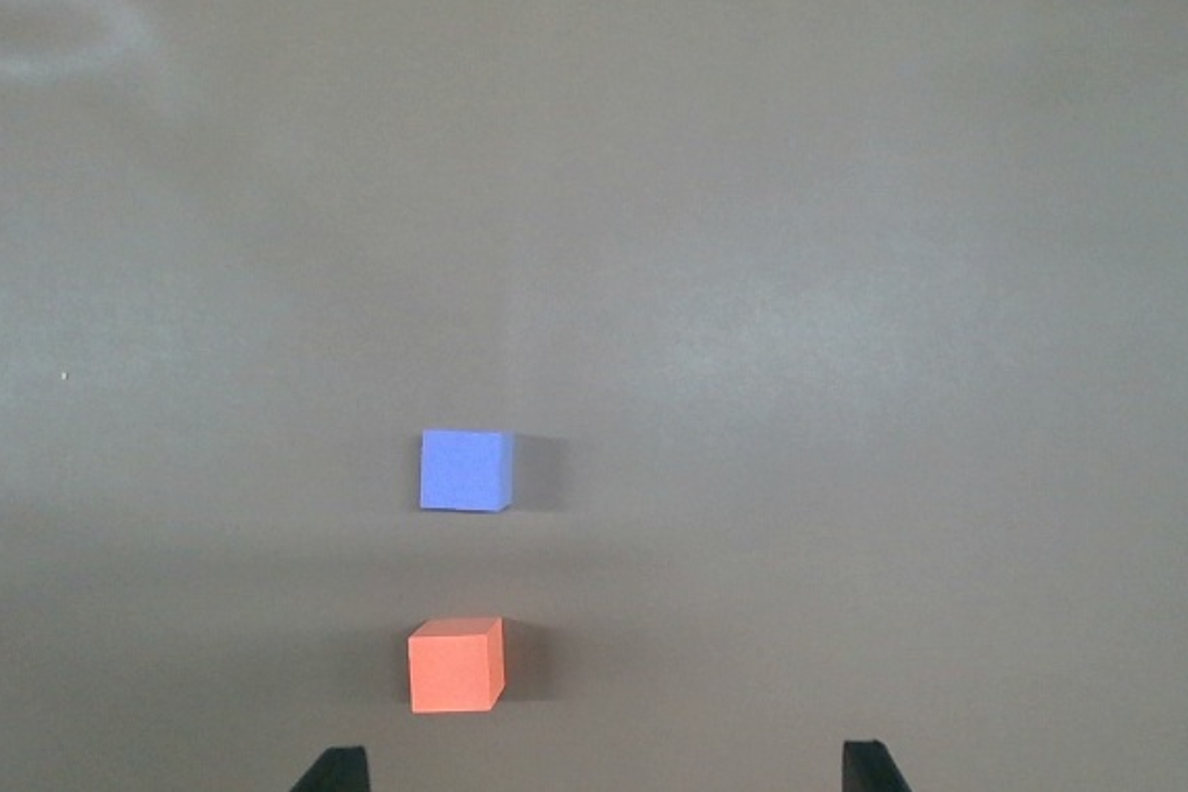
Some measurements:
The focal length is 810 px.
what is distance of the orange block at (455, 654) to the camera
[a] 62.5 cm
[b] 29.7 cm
a

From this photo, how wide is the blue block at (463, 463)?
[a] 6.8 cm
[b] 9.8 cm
a

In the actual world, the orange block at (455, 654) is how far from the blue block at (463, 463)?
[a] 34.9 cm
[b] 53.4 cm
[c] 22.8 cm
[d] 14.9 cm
d

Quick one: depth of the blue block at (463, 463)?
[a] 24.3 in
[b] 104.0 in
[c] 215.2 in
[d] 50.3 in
a

